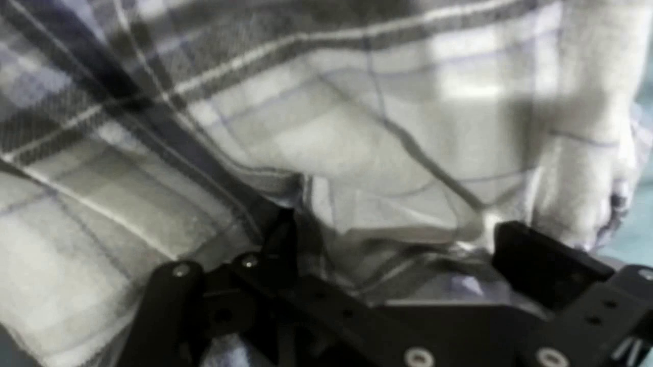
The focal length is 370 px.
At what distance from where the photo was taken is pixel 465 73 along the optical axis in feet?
0.406

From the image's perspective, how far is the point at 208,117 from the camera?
124 mm

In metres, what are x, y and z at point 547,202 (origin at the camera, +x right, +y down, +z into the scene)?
(0.077, 0.006, 0.133)

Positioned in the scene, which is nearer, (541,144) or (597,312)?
(597,312)

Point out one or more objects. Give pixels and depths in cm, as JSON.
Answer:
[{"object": "pants", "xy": [357, 122], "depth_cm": 12.5}]

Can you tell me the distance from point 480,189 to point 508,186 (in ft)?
0.034

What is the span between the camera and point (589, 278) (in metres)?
0.097

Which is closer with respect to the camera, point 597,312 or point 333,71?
point 597,312

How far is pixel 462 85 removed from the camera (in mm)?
124

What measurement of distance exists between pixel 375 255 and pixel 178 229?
6.9 centimetres

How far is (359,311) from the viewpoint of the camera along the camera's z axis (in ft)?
0.279

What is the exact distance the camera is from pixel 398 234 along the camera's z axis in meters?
0.133

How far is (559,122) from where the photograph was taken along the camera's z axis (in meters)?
0.127

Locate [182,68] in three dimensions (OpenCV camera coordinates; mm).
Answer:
(-47, -37, 120)

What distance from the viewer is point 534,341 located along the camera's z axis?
0.075m

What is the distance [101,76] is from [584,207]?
16.5 cm

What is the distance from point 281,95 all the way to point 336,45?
2.4 centimetres
